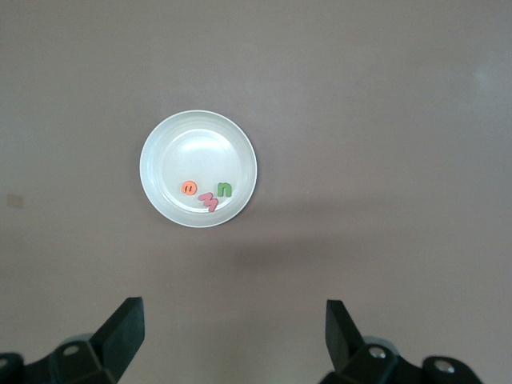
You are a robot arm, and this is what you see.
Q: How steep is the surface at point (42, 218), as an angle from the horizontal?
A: 0°
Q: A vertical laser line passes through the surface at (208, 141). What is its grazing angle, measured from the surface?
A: 88°
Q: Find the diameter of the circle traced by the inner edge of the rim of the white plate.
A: 18.7 cm
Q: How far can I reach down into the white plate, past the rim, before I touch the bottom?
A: 1.8 cm
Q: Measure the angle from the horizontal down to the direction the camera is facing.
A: 83°
